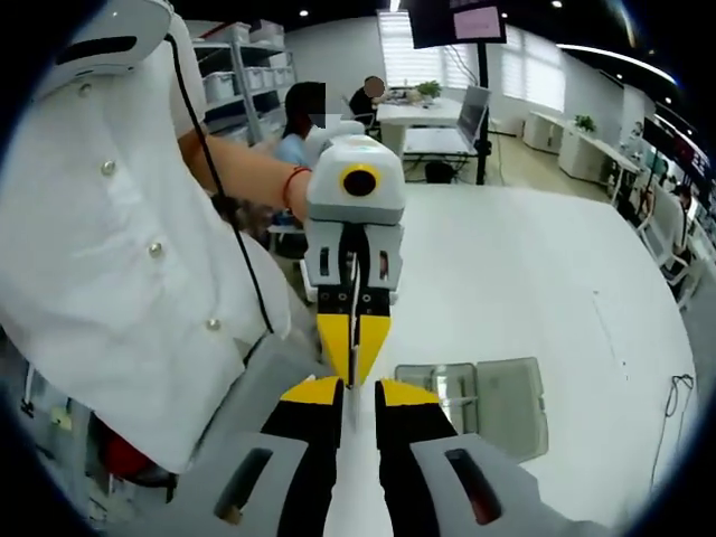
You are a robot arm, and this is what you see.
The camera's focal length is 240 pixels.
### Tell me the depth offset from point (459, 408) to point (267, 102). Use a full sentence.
Compared with point (459, 408), point (267, 102) is farther from the lens by 1.821 m.

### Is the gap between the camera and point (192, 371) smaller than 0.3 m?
yes

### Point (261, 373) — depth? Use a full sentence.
The depth of point (261, 373) is 0.243 m.

